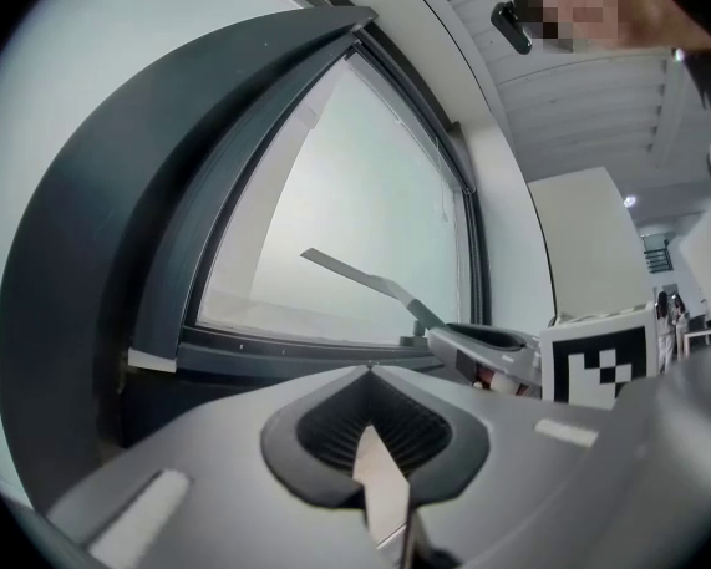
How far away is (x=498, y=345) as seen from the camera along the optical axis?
0.152m

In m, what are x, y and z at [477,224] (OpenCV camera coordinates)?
(0.531, -0.262, 0.701)

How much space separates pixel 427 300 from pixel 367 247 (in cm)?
24.6

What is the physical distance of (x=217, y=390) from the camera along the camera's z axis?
4.42 inches

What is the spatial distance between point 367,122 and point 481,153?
2.843 ft

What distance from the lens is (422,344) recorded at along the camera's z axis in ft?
1.140

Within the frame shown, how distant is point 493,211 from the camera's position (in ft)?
2.292

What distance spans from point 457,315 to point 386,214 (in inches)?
18.98

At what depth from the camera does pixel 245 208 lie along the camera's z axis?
0.643ft

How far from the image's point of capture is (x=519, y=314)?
541mm

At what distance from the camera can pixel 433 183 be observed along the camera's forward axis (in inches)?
24.53

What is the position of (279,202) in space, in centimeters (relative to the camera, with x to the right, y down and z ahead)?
(-10.0, -10.6, 22.7)

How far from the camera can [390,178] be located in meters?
0.415

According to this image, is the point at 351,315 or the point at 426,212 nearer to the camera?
the point at 351,315

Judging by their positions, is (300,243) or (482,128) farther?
(482,128)

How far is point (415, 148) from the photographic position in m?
0.557

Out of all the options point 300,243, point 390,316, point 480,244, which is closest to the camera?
point 300,243

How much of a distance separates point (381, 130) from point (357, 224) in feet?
1.105

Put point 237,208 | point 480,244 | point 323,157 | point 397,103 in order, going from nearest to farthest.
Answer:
1. point 237,208
2. point 323,157
3. point 397,103
4. point 480,244

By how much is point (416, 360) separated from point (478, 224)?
712mm

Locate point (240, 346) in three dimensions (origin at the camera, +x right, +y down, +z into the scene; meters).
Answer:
(-0.090, 0.049, 0.134)

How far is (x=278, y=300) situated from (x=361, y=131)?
1.346 ft

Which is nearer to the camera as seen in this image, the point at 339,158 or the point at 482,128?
the point at 339,158
